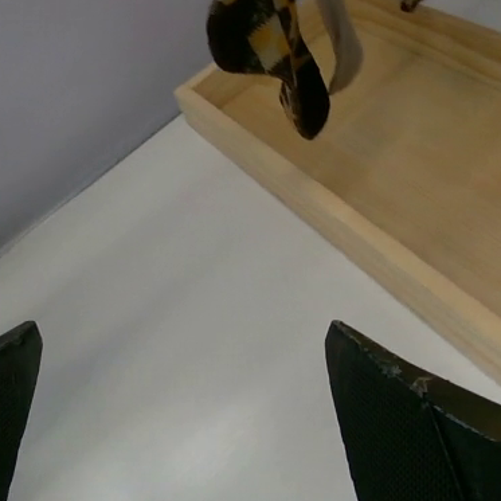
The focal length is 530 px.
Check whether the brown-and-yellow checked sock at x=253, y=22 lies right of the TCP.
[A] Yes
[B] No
A
